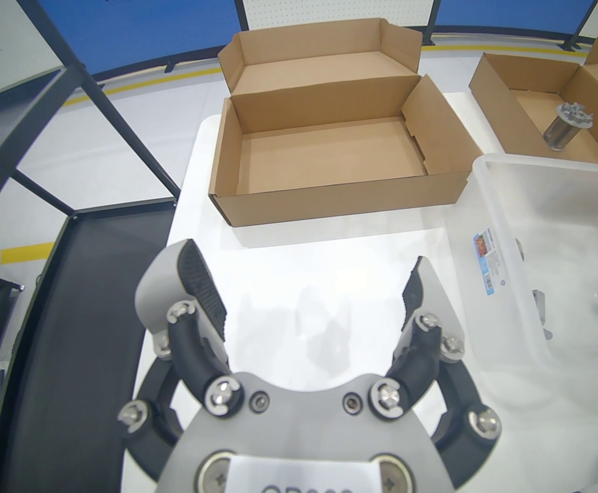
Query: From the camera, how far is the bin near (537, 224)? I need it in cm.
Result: 27.1 centimeters.
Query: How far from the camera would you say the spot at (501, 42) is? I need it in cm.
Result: 148.6 centimeters.
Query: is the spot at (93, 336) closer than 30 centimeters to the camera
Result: No.
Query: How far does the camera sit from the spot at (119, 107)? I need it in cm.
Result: 141.3 centimeters.
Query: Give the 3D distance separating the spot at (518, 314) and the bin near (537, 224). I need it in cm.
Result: 20.6 centimeters.
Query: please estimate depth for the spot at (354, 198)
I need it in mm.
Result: 269 millimeters.
